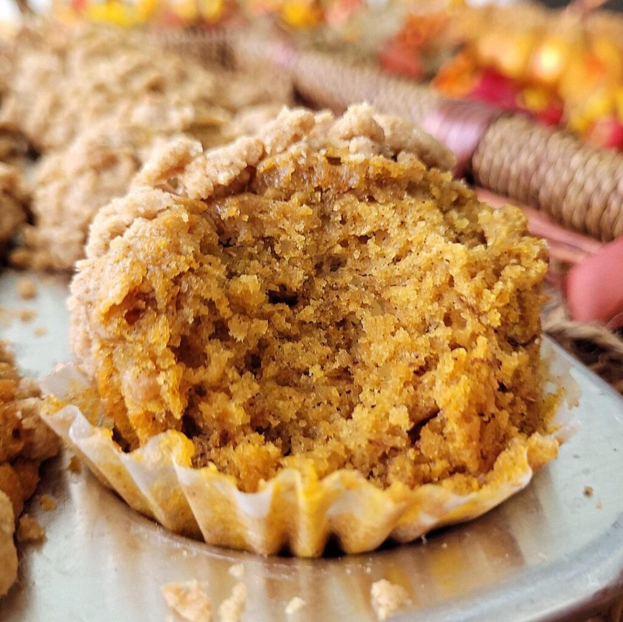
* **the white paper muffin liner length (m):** 0.066
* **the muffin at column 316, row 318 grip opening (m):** 0.071
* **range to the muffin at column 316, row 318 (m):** 0.151
